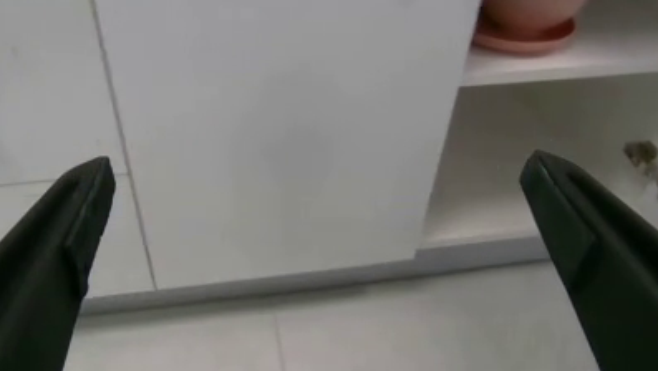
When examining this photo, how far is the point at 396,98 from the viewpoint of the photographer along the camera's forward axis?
2.097 ft

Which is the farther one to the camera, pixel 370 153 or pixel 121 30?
pixel 370 153

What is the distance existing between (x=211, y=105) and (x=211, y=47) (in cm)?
6.6

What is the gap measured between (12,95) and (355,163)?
39.0 centimetres

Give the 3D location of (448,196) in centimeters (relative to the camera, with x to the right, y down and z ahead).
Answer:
(19.2, 1.9, 90.5)

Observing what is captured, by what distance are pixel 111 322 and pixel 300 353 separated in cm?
29.3

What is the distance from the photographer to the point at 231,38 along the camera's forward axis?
54.4cm

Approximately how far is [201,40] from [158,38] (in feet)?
0.138

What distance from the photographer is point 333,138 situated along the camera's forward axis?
650 millimetres

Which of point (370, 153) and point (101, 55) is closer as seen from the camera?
point (101, 55)

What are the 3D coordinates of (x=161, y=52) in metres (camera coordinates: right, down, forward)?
(-0.167, -0.133, 0.533)

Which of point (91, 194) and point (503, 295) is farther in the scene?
point (503, 295)

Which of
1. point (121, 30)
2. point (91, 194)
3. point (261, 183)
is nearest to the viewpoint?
point (91, 194)

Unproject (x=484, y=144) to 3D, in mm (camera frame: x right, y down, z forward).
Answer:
(275, -71, 998)

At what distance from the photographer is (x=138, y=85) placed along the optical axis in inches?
21.52

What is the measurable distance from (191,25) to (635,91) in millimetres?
685

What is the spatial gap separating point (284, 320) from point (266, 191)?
25.7 cm

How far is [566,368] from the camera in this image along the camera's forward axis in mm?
821

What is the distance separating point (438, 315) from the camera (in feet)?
2.844

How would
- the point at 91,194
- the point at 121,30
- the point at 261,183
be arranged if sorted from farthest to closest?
the point at 261,183, the point at 121,30, the point at 91,194

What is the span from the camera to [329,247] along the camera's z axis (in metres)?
0.764

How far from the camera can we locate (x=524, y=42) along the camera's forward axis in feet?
2.316

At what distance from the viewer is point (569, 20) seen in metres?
0.731
